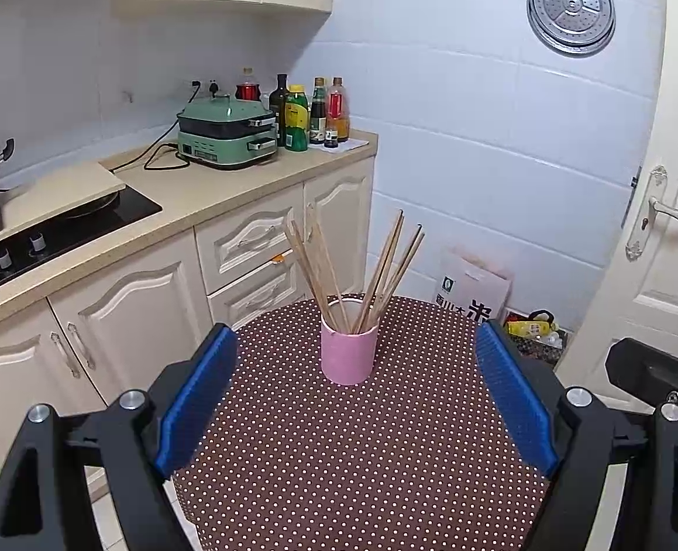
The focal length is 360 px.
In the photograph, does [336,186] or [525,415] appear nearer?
[525,415]

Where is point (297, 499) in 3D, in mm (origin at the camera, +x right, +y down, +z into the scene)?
(-51, 268, 369)

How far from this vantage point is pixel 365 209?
1.427m

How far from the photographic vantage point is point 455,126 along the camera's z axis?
1087 millimetres

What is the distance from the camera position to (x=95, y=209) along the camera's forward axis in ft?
2.462

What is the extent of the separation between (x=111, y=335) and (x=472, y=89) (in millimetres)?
1235

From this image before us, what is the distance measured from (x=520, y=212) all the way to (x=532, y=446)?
1181 mm

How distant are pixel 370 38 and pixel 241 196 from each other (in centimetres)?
77.0

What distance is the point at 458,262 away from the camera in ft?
3.768

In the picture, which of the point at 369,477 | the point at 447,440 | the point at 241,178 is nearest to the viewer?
the point at 369,477

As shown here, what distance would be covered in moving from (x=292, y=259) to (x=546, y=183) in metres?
0.864

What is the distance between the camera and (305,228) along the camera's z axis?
1.167m

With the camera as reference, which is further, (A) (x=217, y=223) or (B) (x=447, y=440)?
(A) (x=217, y=223)

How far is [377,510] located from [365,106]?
127.3 cm

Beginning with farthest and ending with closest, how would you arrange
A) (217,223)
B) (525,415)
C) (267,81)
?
(267,81) → (217,223) → (525,415)

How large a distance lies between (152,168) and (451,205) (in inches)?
40.70

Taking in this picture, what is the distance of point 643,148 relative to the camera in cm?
73.4

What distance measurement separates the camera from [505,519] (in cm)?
32.9

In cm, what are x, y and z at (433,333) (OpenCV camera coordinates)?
(16.4, 10.4, 61.6)

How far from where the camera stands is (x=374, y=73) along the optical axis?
1.159 meters

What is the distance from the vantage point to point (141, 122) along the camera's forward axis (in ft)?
3.446

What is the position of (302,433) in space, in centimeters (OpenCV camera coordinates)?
(-4.9, 21.2, 44.9)

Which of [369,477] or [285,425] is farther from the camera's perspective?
[285,425]
